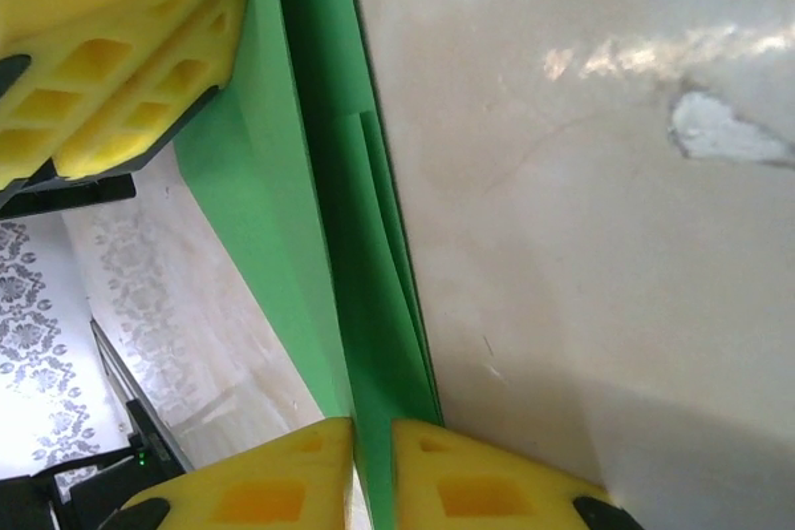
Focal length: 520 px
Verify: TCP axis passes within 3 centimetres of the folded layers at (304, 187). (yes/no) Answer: no
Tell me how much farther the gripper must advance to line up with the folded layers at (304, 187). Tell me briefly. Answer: The approach-axis offset between the TCP and the folded layers at (304, 187) is 1.9 centimetres.
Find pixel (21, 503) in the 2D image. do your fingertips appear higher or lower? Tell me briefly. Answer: The fingertips are higher in the 2D image.
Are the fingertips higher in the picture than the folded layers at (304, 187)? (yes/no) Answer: No.
